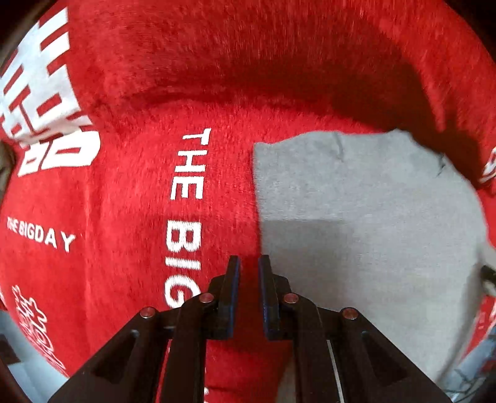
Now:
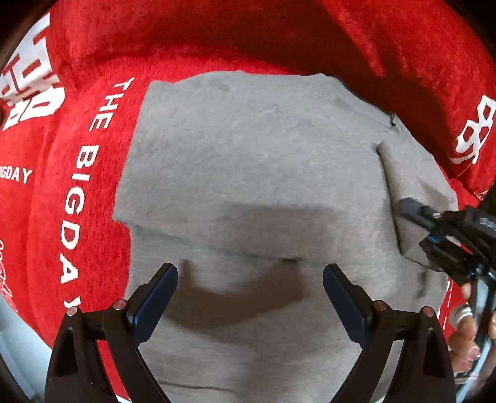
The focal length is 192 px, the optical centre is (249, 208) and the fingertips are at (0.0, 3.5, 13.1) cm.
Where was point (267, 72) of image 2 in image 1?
[356, 130]
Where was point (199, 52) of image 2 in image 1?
[288, 106]
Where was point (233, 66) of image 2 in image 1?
[324, 124]
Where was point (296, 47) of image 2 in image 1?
[383, 106]
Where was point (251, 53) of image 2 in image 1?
[344, 110]
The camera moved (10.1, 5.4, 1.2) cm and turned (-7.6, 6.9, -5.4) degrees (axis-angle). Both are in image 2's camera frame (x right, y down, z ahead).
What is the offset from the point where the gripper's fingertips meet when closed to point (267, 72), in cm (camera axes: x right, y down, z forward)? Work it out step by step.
Same point in image 1: (356, 130)
Lens distortion: too large to triangulate
Depth ≈ 19.8 cm
Right of the camera ≈ 2.3 cm
Down from the camera ≈ -17.2 cm
Offset = (right, down, depth) - fingertips = (2.3, -17.2, 19.8) - (0.0, 3.5, 13.1) = (2.3, -20.7, 6.7) cm
Between the fingers? no
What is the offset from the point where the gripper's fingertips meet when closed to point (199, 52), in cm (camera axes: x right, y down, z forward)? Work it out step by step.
Same point in image 1: (288, 106)
Lens distortion: too large to triangulate
Depth ≈ 18.2 cm
Right of the camera ≈ -6.5 cm
Down from the camera ≈ -20.1 cm
Offset = (right, down, depth) - fingertips = (-6.5, -20.1, 18.2) - (0.0, 3.5, 13.1) = (-6.5, -23.6, 5.1) cm
Between the fingers? no
